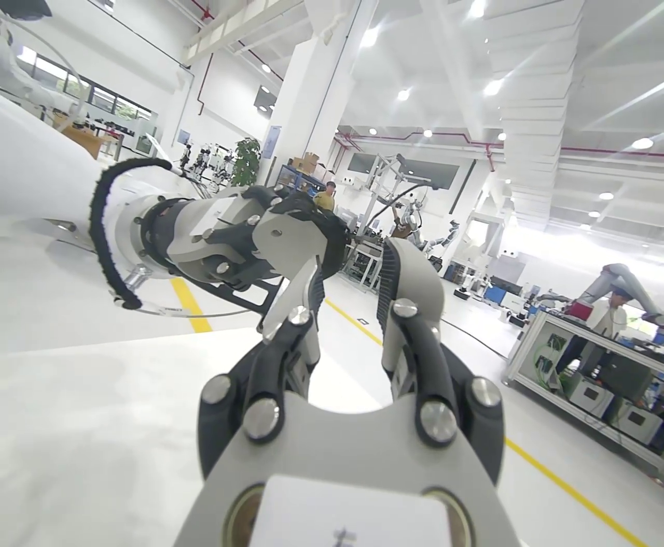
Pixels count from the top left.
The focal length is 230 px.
which farther the point at <308, 25> vs the point at <391, 105>	point at <391, 105>
the point at <594, 224> to the point at <471, 168> straight line (m)	3.21
depth of the point at <493, 343> (m)	3.82
depth to the point at <429, 128> (m)	6.10
range to the point at <471, 168> (m)	6.39
